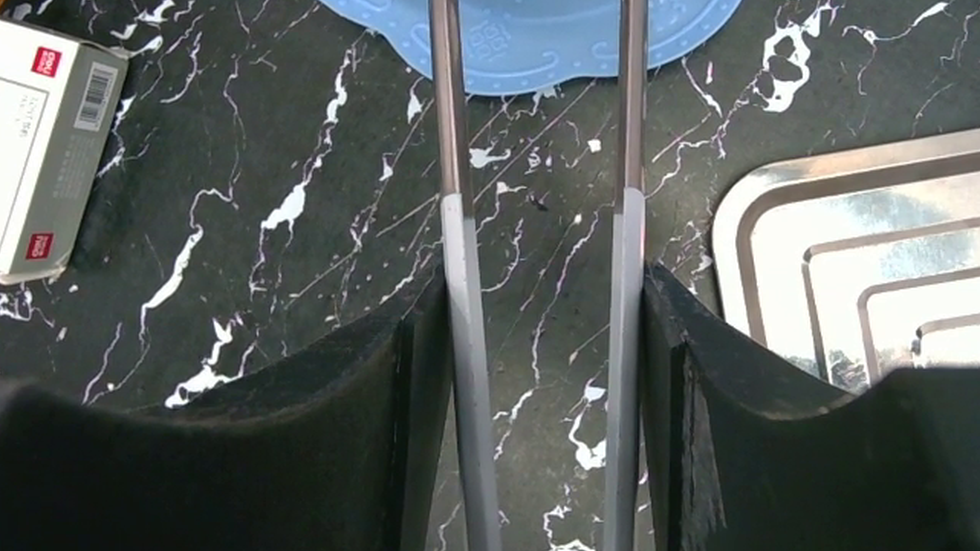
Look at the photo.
estimated depth of the white box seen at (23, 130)	0.299 m.
L/R of the white box w.r.t. gripper	Left.
